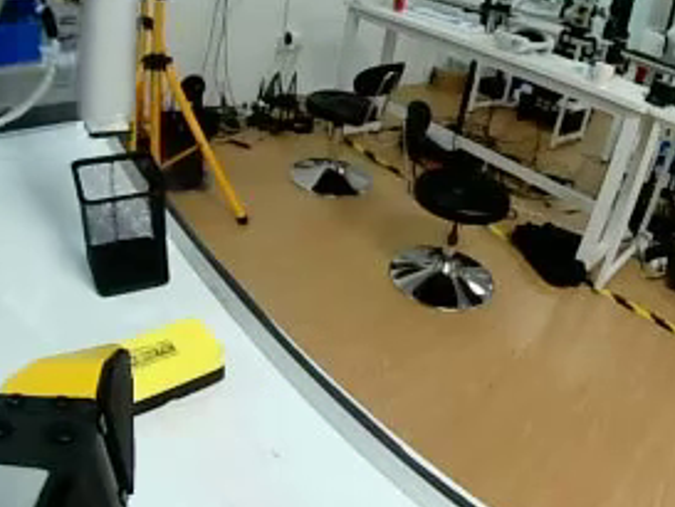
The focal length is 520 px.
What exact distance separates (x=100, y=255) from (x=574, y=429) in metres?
1.309

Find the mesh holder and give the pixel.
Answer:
(122,228)

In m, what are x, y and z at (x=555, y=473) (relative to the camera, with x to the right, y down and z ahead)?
(0.518, 0.595, 1.178)

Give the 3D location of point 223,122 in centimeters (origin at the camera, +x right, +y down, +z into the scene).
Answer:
(-61.7, -66.9, 267.0)

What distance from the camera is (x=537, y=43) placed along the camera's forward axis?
1.869 meters

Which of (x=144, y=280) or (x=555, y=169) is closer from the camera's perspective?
(x=144, y=280)

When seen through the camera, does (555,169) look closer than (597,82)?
No

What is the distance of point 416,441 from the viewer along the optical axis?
4.173 ft

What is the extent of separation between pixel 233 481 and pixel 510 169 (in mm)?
2397

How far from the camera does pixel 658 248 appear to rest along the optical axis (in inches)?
80.77

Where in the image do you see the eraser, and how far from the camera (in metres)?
(147,367), 0.349 metres

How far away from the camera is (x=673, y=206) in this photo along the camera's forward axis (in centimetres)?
227.3

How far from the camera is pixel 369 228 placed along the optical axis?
208.9 centimetres

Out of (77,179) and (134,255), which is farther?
(134,255)

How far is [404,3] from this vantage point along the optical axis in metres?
2.241

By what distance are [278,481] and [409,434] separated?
104.4 cm

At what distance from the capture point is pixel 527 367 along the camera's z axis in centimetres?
150.1

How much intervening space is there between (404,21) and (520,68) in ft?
2.051

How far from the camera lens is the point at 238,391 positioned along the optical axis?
0.379m
